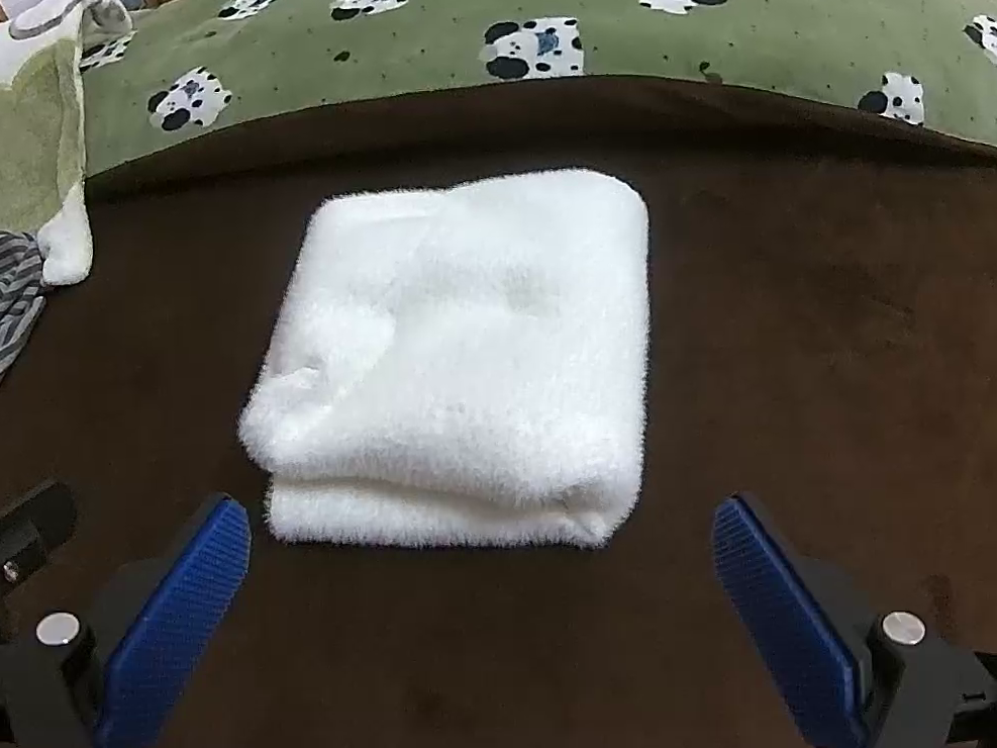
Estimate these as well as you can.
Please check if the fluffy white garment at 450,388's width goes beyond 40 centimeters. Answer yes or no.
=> No
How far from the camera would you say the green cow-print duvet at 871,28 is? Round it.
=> About 49 centimeters
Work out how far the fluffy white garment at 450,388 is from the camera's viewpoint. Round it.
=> About 34 centimeters
